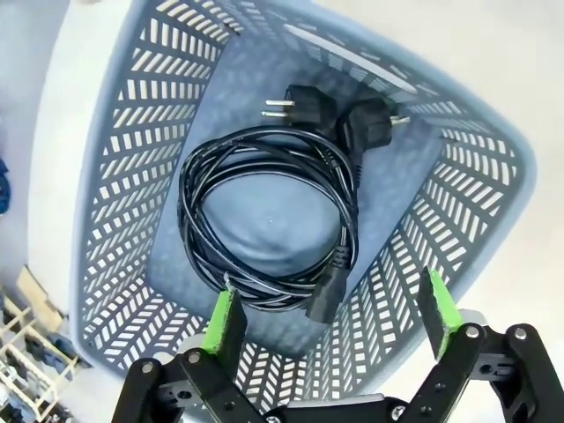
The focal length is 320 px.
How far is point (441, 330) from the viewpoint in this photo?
0.10 metres

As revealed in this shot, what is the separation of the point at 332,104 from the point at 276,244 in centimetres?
13.6

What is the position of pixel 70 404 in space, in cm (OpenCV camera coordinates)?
(-199.6, 177.2, 214.5)

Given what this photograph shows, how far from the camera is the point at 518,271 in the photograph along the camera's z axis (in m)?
0.27

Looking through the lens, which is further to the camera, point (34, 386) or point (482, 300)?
point (34, 386)

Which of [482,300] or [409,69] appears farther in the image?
[482,300]

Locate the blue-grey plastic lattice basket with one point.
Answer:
[115, 176]

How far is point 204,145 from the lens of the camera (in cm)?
25.0

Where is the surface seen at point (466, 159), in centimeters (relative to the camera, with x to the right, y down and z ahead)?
(12.6, -3.9, 19.3)

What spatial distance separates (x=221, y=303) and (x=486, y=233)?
136 mm

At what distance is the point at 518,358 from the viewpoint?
7.2cm

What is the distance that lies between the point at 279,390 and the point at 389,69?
0.30 m

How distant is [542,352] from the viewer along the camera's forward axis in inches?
2.74

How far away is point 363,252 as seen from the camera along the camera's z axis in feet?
0.93

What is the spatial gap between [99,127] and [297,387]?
0.30 metres

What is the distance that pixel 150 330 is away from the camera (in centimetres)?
29.1

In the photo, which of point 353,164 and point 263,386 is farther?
point 263,386

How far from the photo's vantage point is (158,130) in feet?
0.72
